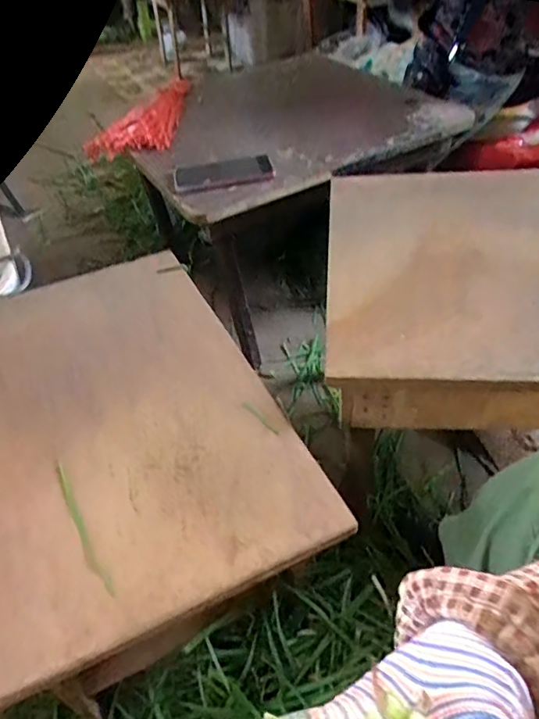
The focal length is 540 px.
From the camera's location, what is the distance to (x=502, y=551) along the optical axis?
49.7 cm

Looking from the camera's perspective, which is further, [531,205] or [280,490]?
[531,205]

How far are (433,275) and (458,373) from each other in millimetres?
185

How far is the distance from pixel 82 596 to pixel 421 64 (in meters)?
1.116

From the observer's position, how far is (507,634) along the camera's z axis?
8.85 inches

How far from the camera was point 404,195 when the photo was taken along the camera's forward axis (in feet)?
2.730

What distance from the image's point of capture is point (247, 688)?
23.21 inches

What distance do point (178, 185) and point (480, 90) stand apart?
2.166ft

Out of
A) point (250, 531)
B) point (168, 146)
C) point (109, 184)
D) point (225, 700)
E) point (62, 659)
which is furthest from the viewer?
point (109, 184)

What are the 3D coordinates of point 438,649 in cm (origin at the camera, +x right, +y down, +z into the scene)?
(7.2, 12.4, 22.9)

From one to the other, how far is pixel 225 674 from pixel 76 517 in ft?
0.859

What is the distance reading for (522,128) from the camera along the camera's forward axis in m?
1.225

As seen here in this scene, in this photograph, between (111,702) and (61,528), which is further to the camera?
(111,702)

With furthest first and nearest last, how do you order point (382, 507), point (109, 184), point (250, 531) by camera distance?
1. point (109, 184)
2. point (382, 507)
3. point (250, 531)

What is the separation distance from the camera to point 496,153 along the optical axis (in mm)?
1292

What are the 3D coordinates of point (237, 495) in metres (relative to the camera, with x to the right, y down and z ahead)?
(-0.032, 0.133, 0.523)

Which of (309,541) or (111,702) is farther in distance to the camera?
(111,702)

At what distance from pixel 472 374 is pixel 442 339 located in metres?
0.062

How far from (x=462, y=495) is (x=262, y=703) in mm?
535

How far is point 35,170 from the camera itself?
2114mm

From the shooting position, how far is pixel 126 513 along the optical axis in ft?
1.667

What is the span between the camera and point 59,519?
509mm

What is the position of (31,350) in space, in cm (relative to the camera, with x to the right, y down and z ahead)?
(-31.0, -1.2, 69.7)
